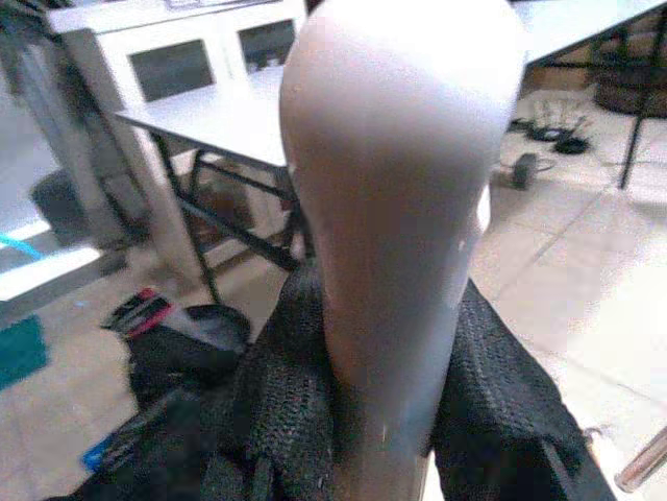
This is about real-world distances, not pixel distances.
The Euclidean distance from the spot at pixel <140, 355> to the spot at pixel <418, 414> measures 36 inches.
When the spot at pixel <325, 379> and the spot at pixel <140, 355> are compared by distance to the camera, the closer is the spot at pixel <325, 379>.
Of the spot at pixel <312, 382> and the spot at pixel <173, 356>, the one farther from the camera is the spot at pixel <173, 356>.
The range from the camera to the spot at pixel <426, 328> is 2 inches.
